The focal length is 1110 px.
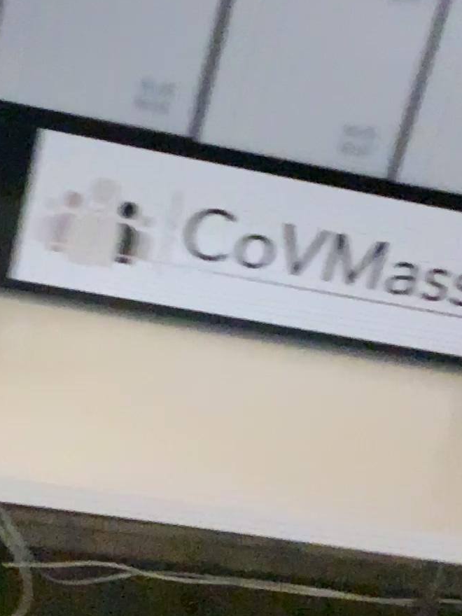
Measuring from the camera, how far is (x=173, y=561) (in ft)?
6.63

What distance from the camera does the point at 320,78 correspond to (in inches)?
45.4

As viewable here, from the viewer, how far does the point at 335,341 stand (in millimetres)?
1288

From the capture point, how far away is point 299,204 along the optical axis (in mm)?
1197

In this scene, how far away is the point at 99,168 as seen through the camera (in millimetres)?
1143

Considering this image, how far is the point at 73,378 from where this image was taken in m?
1.06

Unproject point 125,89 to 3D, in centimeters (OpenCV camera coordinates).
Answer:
(-11, -22, 112)

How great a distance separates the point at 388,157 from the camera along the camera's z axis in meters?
1.20

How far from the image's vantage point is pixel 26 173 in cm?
113

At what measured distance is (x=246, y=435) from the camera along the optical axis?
3.42 feet
